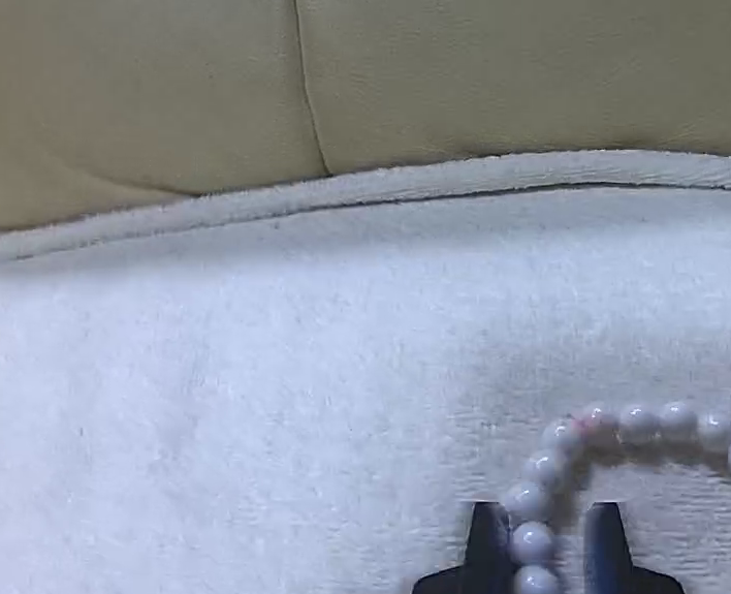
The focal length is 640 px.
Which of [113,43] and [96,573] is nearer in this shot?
[96,573]

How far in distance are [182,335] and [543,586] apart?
4.91 inches

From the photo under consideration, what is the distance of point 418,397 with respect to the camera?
5.99 inches

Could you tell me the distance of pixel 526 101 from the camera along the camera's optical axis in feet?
0.68

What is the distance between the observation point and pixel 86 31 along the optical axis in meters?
0.22

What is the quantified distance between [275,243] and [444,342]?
2.96 inches

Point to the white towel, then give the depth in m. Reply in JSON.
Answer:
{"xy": [229, 396], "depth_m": 0.163}

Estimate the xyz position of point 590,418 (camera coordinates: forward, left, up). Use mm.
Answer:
(133, -50, -27)

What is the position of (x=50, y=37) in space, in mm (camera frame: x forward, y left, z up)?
(225, 137, 107)

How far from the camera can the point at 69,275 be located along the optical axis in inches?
8.77

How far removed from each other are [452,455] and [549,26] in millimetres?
147

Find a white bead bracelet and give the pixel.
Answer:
[647, 437]

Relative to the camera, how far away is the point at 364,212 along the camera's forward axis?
215 millimetres

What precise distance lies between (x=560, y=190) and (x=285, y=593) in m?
0.16

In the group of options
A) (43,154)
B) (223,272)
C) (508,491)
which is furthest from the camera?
(43,154)

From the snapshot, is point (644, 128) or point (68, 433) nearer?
point (68, 433)

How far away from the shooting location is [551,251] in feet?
0.61

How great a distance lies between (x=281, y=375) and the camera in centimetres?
16.5

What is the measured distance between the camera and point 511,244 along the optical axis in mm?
191
